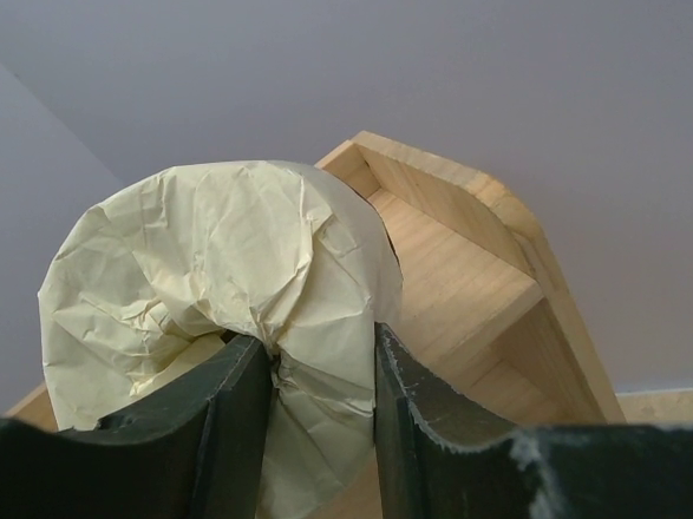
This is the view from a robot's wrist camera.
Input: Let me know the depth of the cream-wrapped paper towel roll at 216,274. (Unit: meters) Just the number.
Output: 0.122
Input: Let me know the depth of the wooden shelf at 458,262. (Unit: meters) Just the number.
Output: 0.280
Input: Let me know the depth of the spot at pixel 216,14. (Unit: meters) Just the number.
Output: 0.400
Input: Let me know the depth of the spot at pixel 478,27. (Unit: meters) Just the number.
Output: 0.352
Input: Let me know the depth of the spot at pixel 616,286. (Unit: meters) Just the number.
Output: 0.488
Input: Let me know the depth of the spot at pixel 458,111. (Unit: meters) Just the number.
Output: 0.403
